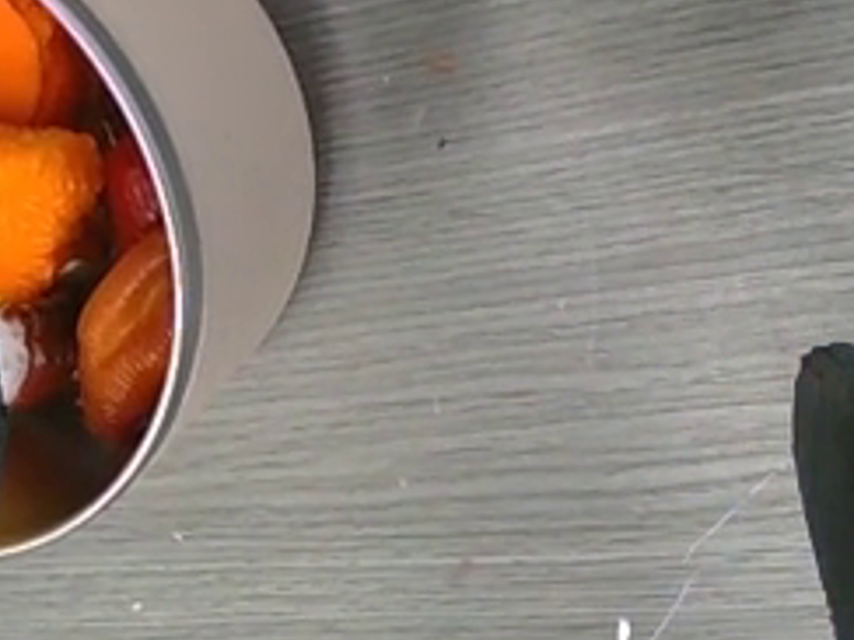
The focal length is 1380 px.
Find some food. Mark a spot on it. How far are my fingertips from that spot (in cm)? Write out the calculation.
Where the fingertips would meet: at (391, 369), depth ≈ 14.9 cm
Food: at (131, 309), depth ≈ 23.2 cm
Ahead = object depth - fingertip depth = 23.2 - 14.9 = 8.3 cm
Right of the fingertips ≈ -4.5 cm
Down from the fingertips ≈ 0.0 cm
Straight-line distance = sqrt(ahead^2 + right^2 + down^2) = sqrt(8.3^2 + (-4.5)^2 + 0.0^2) = 9.4 cm
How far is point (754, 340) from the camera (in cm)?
24.9
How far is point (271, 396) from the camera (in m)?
0.283
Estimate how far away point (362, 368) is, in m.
0.274
